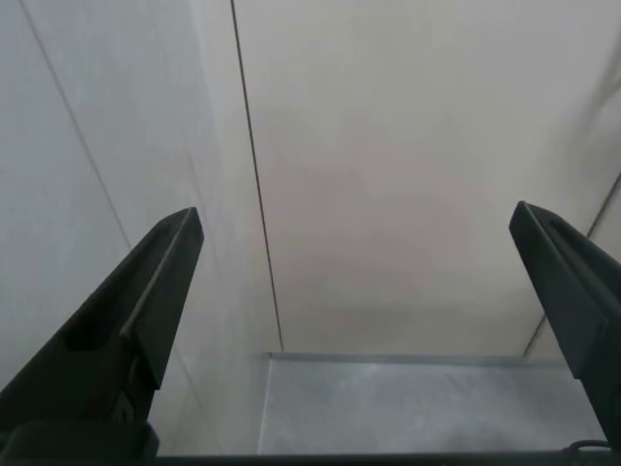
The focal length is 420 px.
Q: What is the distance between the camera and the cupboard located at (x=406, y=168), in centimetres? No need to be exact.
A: 43 cm
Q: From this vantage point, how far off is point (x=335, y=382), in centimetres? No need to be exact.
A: 78 cm
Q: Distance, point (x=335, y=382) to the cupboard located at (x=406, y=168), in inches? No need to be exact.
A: 20 in
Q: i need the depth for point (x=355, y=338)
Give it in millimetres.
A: 656 mm
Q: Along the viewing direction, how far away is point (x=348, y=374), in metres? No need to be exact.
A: 0.79 m
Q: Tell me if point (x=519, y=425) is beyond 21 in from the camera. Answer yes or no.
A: yes
